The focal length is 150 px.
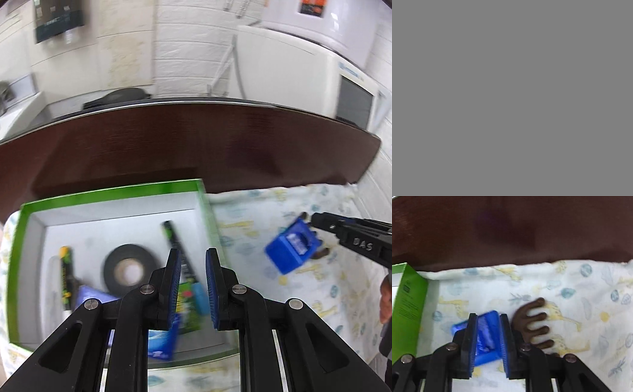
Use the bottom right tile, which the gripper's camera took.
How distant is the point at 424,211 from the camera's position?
121 millimetres

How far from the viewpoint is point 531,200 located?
12.3 centimetres

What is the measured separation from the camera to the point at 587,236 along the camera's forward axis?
0.532 feet

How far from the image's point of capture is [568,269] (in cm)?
20.3

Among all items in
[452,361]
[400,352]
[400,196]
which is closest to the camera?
[452,361]

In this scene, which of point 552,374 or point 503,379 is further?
point 503,379

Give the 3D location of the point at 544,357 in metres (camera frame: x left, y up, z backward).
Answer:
(-0.018, -0.034, -0.075)

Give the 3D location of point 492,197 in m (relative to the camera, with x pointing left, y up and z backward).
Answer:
(0.016, 0.091, -0.118)

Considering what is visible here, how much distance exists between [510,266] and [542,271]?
0.047 metres

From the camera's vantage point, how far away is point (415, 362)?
63 mm

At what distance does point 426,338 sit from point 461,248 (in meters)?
0.150

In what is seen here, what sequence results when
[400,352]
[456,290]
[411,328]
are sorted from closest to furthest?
1. [400,352]
2. [411,328]
3. [456,290]

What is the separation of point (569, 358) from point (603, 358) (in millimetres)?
148

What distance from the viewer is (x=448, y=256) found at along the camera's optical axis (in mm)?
191

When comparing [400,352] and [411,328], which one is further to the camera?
[411,328]

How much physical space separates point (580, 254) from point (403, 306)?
0.266 meters

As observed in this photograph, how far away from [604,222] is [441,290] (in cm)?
26.5

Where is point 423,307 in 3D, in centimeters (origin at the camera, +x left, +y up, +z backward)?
(15.1, -2.6, -22.1)

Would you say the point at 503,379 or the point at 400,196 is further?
the point at 503,379

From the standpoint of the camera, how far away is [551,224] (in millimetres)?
150

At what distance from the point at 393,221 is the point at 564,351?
10.94 inches

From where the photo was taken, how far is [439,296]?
22.8 cm

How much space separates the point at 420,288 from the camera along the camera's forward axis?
0.700ft
